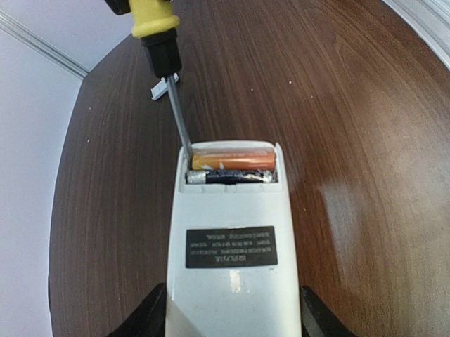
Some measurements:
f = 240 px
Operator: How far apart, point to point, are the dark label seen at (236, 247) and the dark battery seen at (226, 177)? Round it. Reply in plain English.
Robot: The 3D distance between the dark label seen at (236, 247) and the dark battery seen at (226, 177) comes to 4 centimetres.
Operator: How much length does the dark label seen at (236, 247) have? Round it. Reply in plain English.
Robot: The actual length of the dark label seen at (236, 247) is close to 4 centimetres.
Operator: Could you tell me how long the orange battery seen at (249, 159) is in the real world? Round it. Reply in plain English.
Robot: The maximum extent of the orange battery seen at (249, 159) is roughly 4 centimetres.
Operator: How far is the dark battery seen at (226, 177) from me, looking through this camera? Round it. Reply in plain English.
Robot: The image puts the dark battery seen at (226, 177) at a depth of 11 centimetres.
